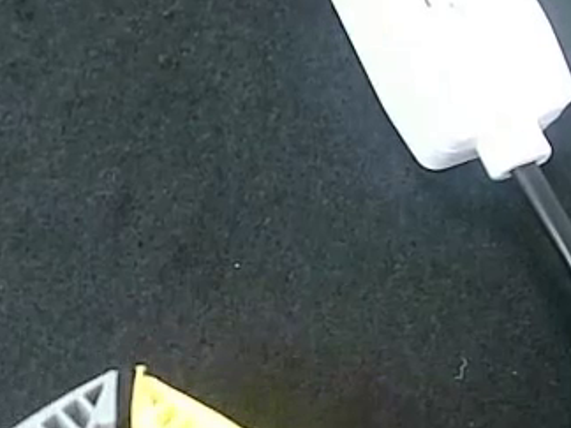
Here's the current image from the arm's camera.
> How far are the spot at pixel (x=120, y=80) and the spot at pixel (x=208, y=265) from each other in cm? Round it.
4 centimeters.
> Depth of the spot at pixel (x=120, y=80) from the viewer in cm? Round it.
17 centimeters.
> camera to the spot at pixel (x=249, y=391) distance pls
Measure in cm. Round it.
15 centimeters.
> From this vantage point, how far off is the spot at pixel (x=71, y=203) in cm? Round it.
16 centimeters.
